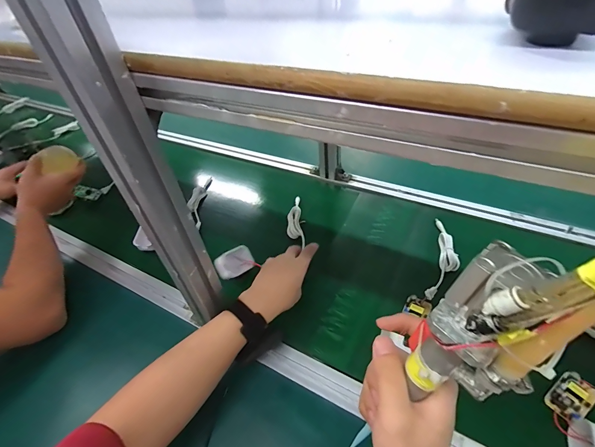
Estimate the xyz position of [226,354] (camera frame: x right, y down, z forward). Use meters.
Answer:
(-0.090, 0.167, 0.408)

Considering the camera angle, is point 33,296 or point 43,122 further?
point 43,122

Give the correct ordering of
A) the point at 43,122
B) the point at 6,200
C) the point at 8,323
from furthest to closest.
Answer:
the point at 43,122 → the point at 6,200 → the point at 8,323

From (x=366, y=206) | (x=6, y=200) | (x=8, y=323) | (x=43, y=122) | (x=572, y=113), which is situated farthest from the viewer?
(x=43, y=122)

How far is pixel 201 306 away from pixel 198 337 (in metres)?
0.040

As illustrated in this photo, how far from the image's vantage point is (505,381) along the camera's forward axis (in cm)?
18.5

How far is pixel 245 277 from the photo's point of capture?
57.1 cm

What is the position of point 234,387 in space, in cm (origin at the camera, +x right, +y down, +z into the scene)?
(-8.7, 22.6, 44.1)

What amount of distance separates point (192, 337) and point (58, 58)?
32.2 cm

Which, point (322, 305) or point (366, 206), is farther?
point (366, 206)

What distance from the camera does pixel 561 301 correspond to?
0.432ft

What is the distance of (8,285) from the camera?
501 mm

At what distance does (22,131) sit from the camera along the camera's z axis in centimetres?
124.5

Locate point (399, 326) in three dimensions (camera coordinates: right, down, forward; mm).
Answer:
(85, 86, 267)

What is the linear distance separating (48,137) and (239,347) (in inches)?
47.94

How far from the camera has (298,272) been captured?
1.647ft

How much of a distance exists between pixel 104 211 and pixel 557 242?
104.3 centimetres

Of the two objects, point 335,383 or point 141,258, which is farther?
point 141,258

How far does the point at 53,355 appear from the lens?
1.776 ft

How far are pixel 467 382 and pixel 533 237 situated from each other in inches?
22.05

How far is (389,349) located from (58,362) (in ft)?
1.856

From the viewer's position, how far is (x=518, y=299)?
0.138 m

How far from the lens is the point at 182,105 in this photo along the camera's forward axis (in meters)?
0.251
